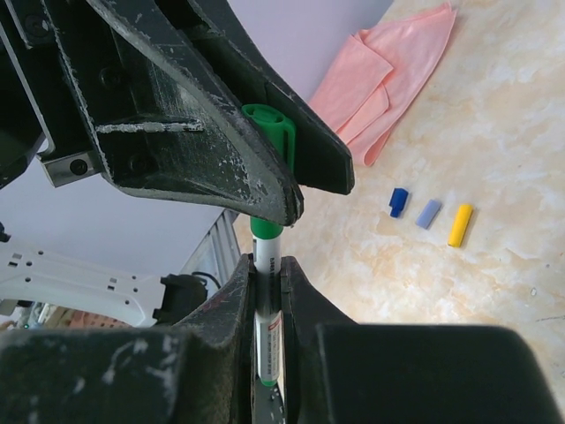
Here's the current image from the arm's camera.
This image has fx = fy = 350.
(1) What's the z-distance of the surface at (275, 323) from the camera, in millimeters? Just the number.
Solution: 132
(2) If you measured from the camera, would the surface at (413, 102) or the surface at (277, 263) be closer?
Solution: surface at (277, 263)
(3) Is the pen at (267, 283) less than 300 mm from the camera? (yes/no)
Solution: yes
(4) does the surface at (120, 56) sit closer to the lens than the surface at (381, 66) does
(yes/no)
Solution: yes
